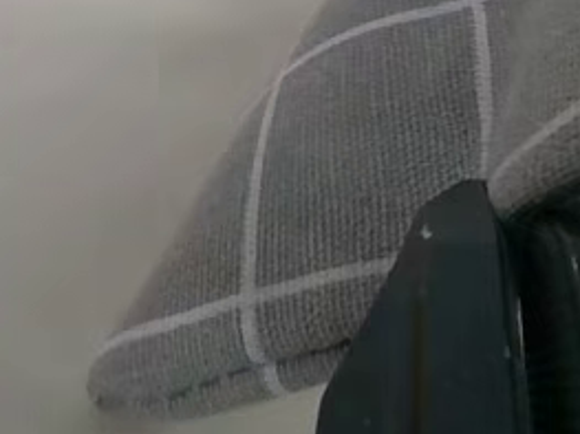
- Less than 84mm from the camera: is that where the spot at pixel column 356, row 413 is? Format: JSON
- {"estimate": true}
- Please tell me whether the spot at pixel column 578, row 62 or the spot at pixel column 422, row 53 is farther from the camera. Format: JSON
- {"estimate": "spot at pixel column 422, row 53"}
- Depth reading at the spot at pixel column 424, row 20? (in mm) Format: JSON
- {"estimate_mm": 125}
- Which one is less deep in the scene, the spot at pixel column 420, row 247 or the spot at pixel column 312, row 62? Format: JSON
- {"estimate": "spot at pixel column 420, row 247"}
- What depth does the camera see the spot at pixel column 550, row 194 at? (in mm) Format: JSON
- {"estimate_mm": 79}
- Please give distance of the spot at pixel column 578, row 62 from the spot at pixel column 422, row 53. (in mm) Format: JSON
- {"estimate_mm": 43}
